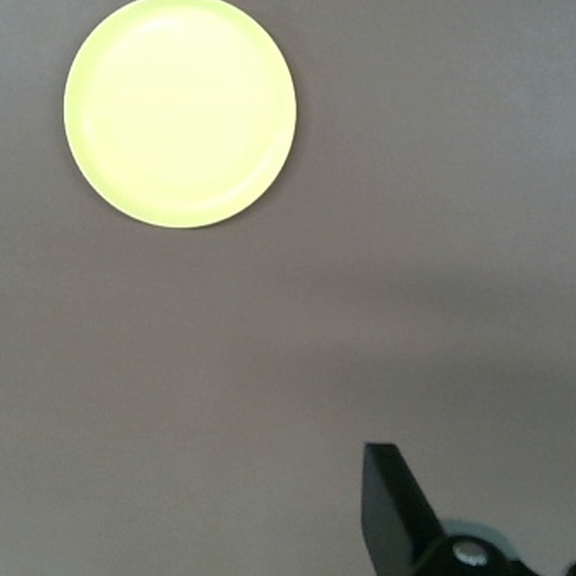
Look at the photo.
How far ahead of the fingertips, along the approach axis, is the yellow plate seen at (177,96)?
A. 131.2 centimeters
B. 244.6 centimeters
C. 70.4 centimeters
D. 37.8 centimeters
D
Tell me whether the hand should shift up or down, as the wrist camera sees it, to point at the yellow plate.
A. up
B. down
A
Tell me whether the yellow plate sits left of the fingers.
A. Yes
B. No
A
